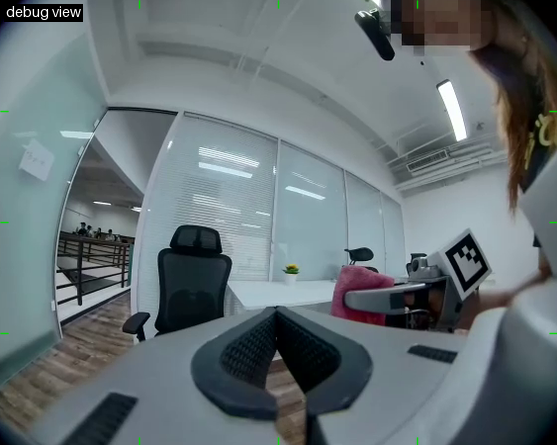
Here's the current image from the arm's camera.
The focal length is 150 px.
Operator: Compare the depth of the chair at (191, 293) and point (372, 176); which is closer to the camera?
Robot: the chair at (191, 293)
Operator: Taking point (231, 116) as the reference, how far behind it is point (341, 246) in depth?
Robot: 0.37 m
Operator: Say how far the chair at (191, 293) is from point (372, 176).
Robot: 3.15 m
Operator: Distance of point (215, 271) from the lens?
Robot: 0.99 m
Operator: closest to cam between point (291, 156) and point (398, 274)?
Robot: point (291, 156)
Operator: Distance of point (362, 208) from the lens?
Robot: 2.16 m
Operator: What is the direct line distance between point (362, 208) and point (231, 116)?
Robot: 2.17 m
